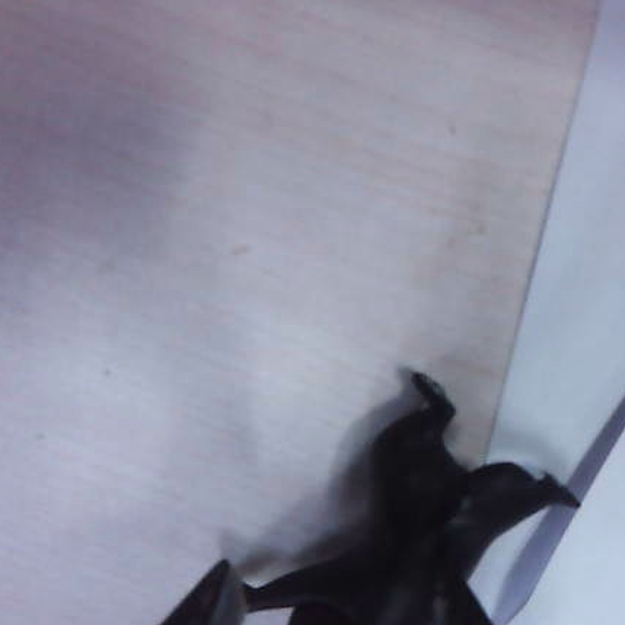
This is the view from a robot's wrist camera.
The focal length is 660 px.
[request] From where this photo was taken, how far away is the tiny black doll at 413,517?
A. 11 cm
B. 31 cm
C. 15 cm
D. 22 cm
[reply] A
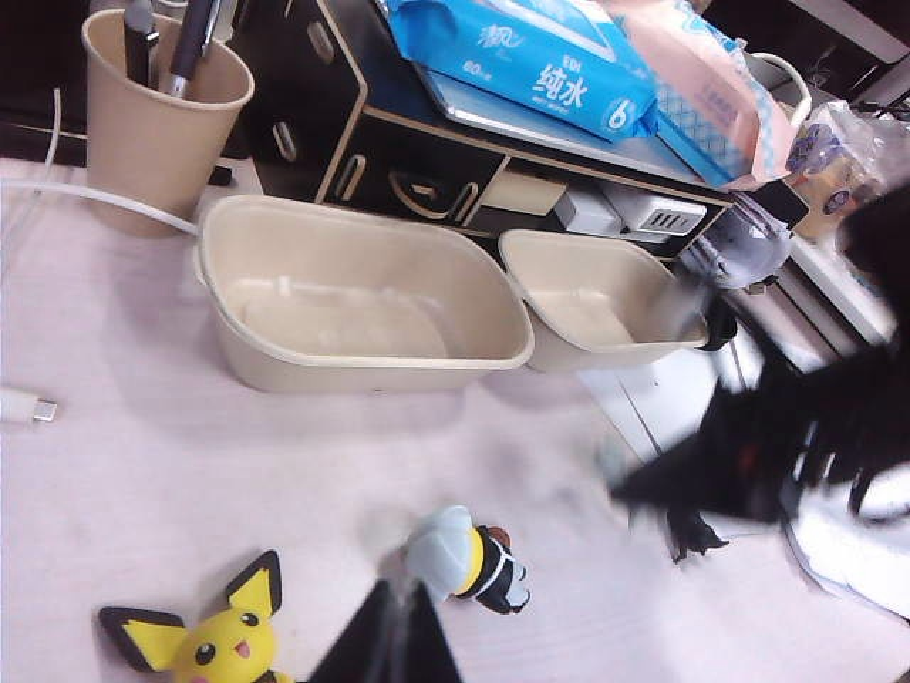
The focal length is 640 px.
[request] From where this photo was taken, how far away is the blue wipes pack at 533,64?
A. 55 cm
B. 38 cm
[reply] B
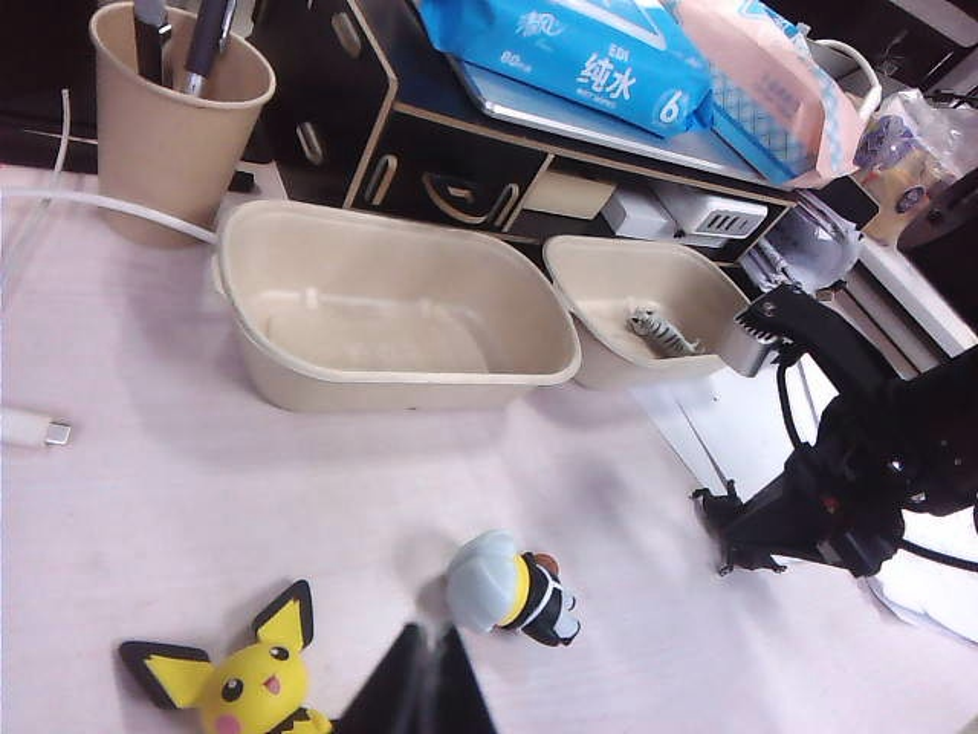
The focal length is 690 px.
[request] From where this photo was taken, how far away is the striped bee-like doll at 512,584?
A. 7 cm
B. 3 cm
C. 14 cm
D. 27 cm
[reply] D
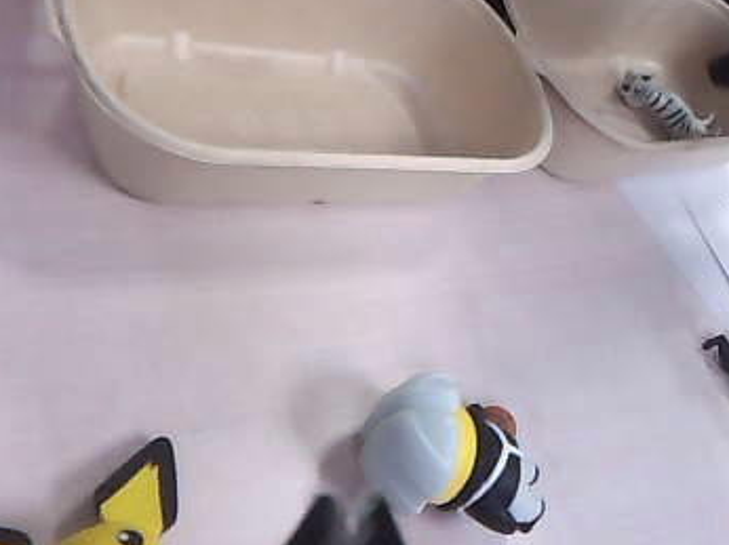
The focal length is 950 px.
[request] From where this photo was taken, how far away is the grey doll at 660,99?
A. 51 cm
B. 36 cm
[reply] A
